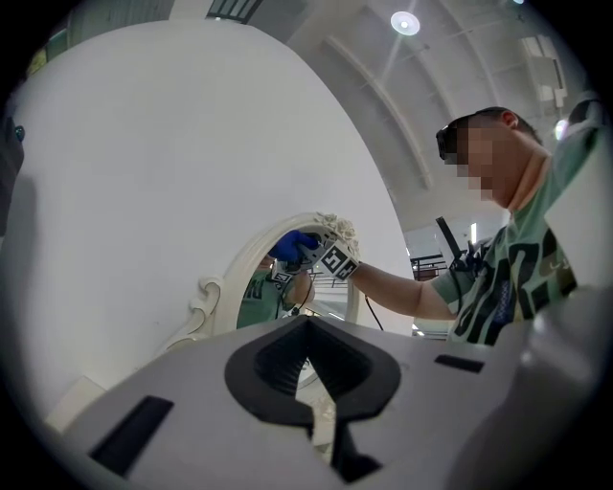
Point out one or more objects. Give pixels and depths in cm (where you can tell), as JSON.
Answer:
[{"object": "cloth", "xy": [290, 245], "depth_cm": 41.1}, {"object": "mirror", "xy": [277, 298]}]

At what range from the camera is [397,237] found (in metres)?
1.312

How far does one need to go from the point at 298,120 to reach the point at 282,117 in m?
0.120

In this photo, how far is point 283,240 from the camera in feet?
1.301

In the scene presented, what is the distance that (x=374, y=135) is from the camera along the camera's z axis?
11.987ft

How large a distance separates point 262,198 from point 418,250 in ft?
20.126

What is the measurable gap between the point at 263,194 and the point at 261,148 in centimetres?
18.8

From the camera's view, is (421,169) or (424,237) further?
(424,237)

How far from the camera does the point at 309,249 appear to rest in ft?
1.353

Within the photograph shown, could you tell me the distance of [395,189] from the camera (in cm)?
458.3

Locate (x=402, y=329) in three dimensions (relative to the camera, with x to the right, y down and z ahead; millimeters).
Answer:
(884, 795, 1084)

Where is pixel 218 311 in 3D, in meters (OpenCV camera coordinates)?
(-0.183, 0.139, 0.256)

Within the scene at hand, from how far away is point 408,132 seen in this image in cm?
322.8

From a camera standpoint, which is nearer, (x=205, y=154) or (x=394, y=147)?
(x=205, y=154)

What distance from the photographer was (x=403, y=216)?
4.945 metres

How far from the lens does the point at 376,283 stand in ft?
1.222

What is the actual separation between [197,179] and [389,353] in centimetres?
44.7

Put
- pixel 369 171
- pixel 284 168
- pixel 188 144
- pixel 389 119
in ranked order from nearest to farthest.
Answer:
1. pixel 188 144
2. pixel 284 168
3. pixel 369 171
4. pixel 389 119
